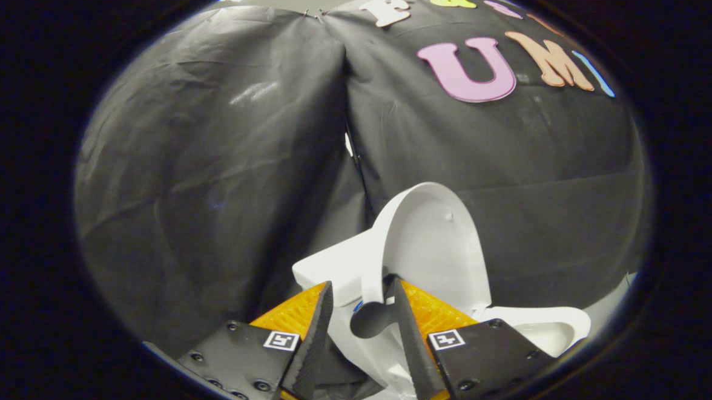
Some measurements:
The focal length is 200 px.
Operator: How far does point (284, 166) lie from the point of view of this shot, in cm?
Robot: 43.7 cm
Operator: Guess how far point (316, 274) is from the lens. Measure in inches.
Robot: 9.3 in
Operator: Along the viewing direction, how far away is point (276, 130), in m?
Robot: 0.418 m
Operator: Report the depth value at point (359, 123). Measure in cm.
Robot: 63.9 cm
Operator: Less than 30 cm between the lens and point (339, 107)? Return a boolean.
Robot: False
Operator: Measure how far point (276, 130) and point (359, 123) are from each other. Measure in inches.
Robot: 12.6 in
